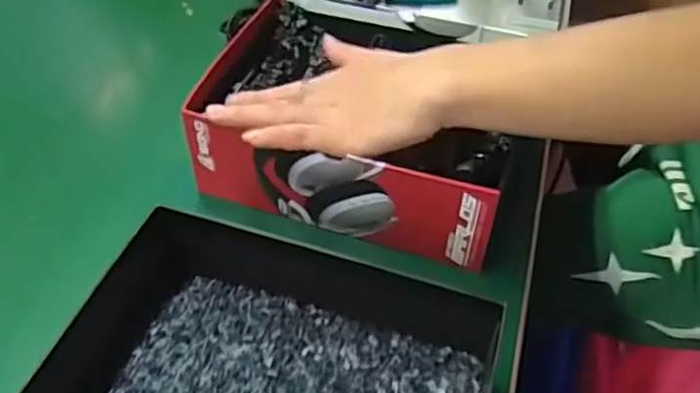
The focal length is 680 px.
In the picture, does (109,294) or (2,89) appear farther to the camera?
(2,89)

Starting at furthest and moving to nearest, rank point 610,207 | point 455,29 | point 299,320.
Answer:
1. point 610,207
2. point 455,29
3. point 299,320

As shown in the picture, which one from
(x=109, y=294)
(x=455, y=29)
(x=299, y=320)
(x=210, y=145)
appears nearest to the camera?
(x=109, y=294)

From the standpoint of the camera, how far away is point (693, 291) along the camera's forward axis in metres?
0.74

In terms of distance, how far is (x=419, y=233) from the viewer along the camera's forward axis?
50.0 centimetres

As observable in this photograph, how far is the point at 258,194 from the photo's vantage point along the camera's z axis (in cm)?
53.6

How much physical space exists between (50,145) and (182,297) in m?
0.42

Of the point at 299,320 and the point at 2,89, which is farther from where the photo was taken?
the point at 2,89

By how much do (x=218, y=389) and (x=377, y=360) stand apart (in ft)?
0.32

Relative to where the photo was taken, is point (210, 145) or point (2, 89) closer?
point (210, 145)

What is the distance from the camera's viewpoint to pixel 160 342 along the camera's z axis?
0.43m

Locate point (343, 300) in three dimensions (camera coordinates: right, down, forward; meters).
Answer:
(-0.005, 0.083, 0.543)

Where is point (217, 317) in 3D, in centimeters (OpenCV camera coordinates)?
(-8.7, 8.0, 44.3)

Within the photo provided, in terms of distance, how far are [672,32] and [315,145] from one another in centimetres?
23.7

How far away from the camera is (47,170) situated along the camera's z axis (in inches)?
30.20

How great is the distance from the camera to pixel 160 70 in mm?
856

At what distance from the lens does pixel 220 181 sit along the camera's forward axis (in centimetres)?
53.8

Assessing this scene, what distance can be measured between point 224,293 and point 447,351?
15.4cm

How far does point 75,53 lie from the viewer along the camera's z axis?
2.737ft

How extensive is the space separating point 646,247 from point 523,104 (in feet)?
1.21

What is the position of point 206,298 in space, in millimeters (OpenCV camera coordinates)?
(-98, 70, 459)

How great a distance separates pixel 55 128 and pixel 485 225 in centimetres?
55.7

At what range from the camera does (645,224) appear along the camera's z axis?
0.75m
